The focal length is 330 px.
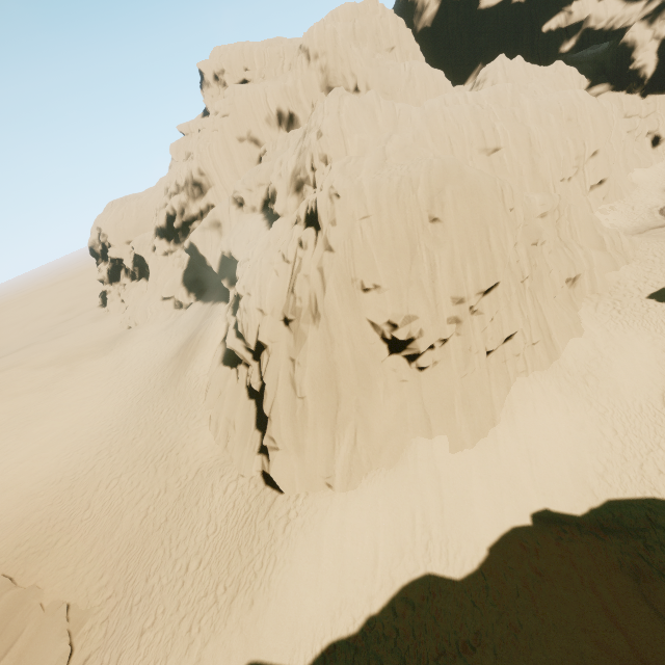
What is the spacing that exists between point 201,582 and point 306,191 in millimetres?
19782

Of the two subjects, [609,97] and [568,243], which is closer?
[568,243]

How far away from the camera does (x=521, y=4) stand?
135 feet

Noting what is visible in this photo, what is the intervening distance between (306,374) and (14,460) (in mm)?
19611

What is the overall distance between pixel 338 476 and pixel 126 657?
8.60 meters

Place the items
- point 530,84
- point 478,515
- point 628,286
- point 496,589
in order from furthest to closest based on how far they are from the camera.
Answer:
1. point 530,84
2. point 628,286
3. point 478,515
4. point 496,589

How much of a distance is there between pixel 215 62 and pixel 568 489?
58.3m

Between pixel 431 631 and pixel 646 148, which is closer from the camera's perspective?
pixel 431 631

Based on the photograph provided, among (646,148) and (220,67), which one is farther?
(220,67)

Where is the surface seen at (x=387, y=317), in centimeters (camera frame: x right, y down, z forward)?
(227, -63, 1384)

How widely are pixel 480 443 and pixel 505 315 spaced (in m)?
5.54

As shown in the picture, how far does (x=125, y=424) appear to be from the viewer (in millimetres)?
21219

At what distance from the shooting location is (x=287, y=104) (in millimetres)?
35625

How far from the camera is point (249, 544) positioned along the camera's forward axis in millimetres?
11734

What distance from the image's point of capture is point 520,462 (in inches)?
500

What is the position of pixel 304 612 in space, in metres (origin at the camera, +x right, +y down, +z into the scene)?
(-0.82, 8.37, 9.94)

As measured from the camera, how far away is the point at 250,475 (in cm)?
1408

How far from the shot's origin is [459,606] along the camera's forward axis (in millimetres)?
9531

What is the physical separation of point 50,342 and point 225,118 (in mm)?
36602

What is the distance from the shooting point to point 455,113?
24891 millimetres

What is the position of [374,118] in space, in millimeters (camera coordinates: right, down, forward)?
(3022, -15332, 23875)

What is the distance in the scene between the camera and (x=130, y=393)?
24875 millimetres

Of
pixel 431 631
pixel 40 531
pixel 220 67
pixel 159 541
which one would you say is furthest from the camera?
pixel 220 67
